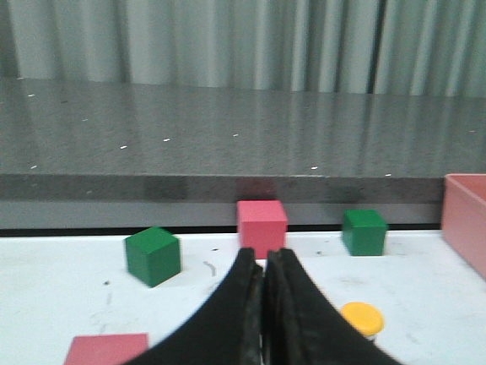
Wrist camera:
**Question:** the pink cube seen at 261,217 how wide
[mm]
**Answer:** ~63 mm

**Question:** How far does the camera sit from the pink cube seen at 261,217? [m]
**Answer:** ~0.54 m

